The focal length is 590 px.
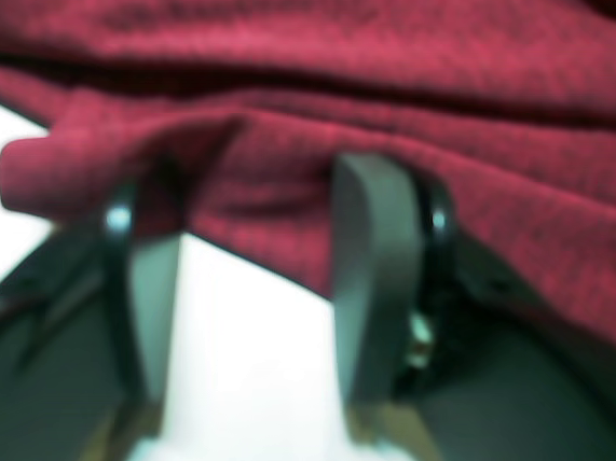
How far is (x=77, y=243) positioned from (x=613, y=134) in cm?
10.6

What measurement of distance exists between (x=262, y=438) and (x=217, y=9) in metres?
0.094

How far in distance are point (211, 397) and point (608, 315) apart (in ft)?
0.253

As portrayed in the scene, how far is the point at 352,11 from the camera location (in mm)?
127

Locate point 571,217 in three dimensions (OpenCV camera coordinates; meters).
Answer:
(0.049, -0.003, 0.114)

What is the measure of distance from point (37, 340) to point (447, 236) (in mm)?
60

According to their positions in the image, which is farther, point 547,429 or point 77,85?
point 77,85

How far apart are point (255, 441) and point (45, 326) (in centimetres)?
5.5

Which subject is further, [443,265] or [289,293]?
[289,293]

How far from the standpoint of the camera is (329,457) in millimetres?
117

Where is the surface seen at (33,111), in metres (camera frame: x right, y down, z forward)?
(-0.065, -0.028, 0.135)

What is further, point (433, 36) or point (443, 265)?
point (433, 36)

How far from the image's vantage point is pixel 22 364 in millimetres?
73

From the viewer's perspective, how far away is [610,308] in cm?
11.1

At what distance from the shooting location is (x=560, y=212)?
11.4 centimetres

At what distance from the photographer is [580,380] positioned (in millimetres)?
68

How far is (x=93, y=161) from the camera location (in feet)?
0.359

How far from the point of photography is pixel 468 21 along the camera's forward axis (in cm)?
12.5

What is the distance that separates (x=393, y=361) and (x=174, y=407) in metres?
0.050

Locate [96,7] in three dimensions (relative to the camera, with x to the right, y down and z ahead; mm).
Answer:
(-48, -51, 130)

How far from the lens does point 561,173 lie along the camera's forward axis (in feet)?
0.395
